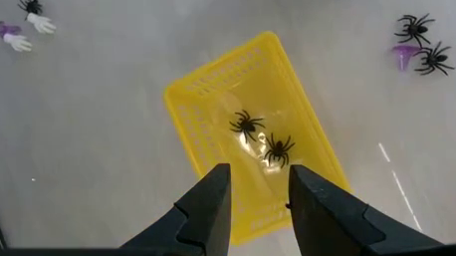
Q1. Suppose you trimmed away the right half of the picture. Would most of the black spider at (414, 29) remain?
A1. no

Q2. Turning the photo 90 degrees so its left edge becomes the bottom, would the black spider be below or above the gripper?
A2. above

